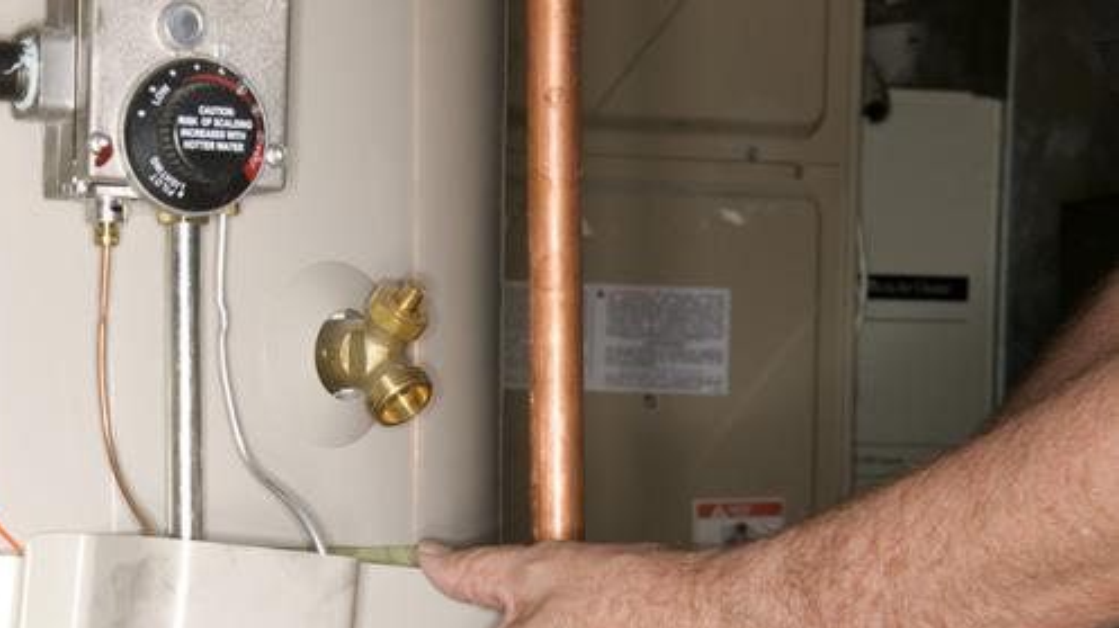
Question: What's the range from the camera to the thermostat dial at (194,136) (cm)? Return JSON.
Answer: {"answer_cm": 137}

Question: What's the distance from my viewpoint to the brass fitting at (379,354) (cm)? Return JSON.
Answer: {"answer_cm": 144}

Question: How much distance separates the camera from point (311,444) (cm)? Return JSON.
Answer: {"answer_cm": 145}

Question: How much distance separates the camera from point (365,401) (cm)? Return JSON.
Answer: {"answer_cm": 146}

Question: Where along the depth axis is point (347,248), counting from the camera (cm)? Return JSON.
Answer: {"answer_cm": 145}

